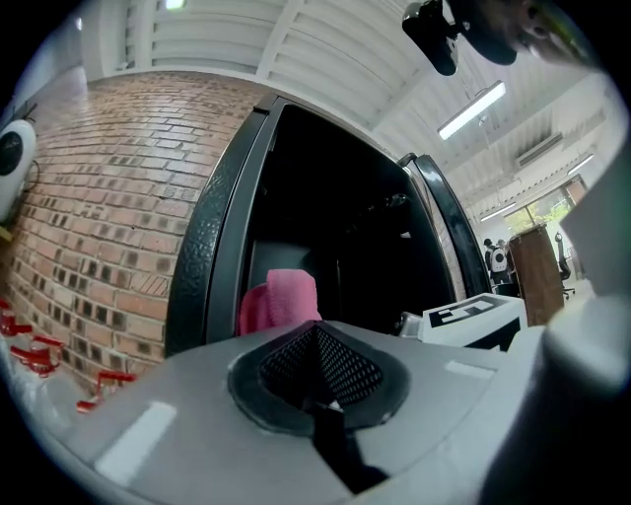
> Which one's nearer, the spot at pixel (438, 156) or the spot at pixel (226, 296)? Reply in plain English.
That's the spot at pixel (226, 296).
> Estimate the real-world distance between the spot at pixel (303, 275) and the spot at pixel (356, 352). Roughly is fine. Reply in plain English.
Somewhere around 10 centimetres.
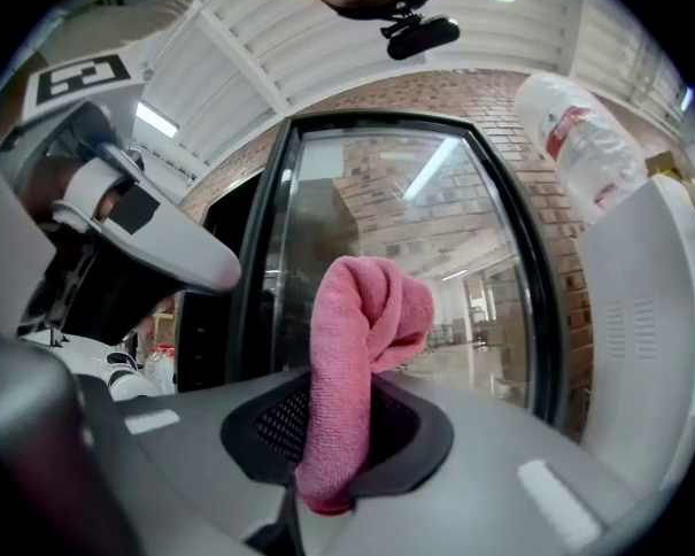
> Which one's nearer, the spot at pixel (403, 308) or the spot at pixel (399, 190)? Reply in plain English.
That's the spot at pixel (403, 308).
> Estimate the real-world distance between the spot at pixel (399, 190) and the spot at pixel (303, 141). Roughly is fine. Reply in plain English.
Somewhere around 19 centimetres.
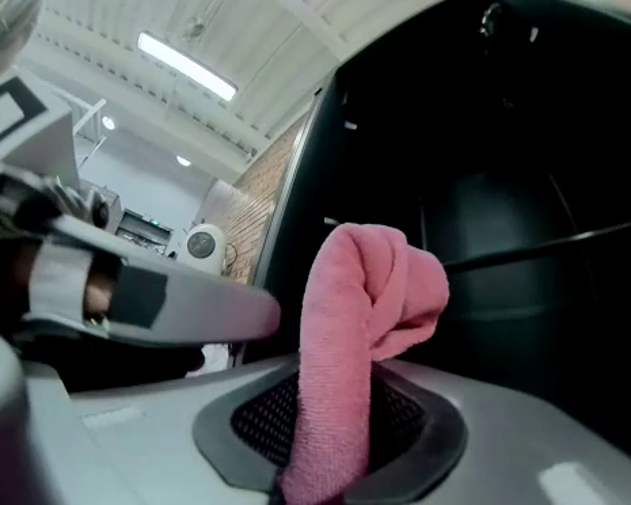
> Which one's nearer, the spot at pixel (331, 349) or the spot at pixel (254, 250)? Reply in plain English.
That's the spot at pixel (331, 349).
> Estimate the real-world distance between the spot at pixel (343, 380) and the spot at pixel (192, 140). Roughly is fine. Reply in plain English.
Somewhere around 329 centimetres.
